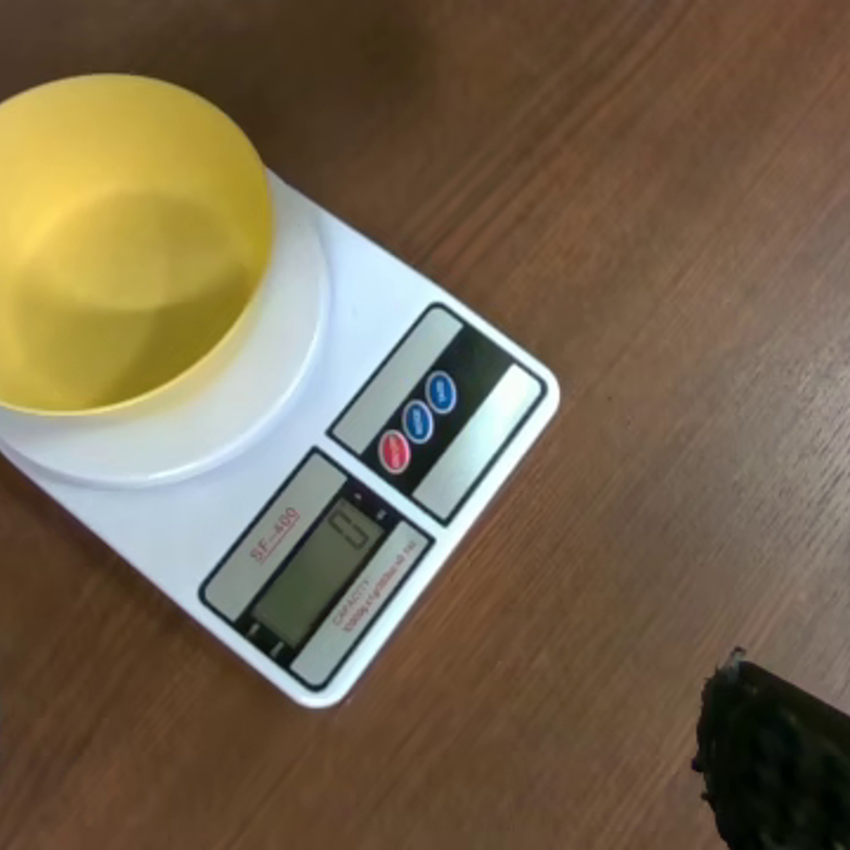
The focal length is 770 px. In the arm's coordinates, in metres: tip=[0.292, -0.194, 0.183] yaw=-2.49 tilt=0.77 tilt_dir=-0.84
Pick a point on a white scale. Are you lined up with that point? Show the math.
White scale: at (291, 487)
Spot straight below the gripper: (394, 684)
Offset right in the picture ≈ -0.036 m
Offset up in the picture ≈ 0.066 m
Picture right, in the arm's axes = (cos(yaw), sin(yaw)) = (cos(-2.49), sin(-2.49)) = (-0.795, -0.606)
Picture up, in the arm's axes = (-sin(yaw), cos(yaw)) = (0.606, -0.795)
Move = offset right × picture right + offset up × picture up = -0.036 × (-0.795, -0.606) + 0.066 × (0.606, -0.795) = (0.069, -0.031) m
Goal = tip + move = (0.292, -0.194) + (0.069, -0.031) = (0.361, -0.225) m
Length of the move = √(0.069² + (-0.031)²) = 0.076 m
Lined up (within 0.02 m)? 0.076 ≥ 0.02, so no
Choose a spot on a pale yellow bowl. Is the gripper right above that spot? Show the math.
Pale yellow bowl: at (86, 244)
Spot straight below the gripper: (394, 684)
Offset right in the picture ≈ -0.114 m
Offset up in the picture ≈ 0.155 m
Picture right, in the arm's axes = (cos(yaw), sin(yaw)) = (cos(-2.49), sin(-2.49)) = (-0.795, -0.606)
Picture up, in the arm's axes = (-sin(yaw), cos(yaw)) = (0.606, -0.795)
Move = offset right × picture right + offset up × picture up = -0.114 × (-0.795, -0.606) + 0.155 × (0.606, -0.795) = (0.185, -0.054) m
Goal = tip + move = (0.292, -0.194) + (0.185, -0.054) = (0.477, -0.248) m
Length of the move = √(0.185² + (-0.054)²) = 0.193 m
Lined up (within 0.02 m)? 0.193 ≥ 0.02, so no
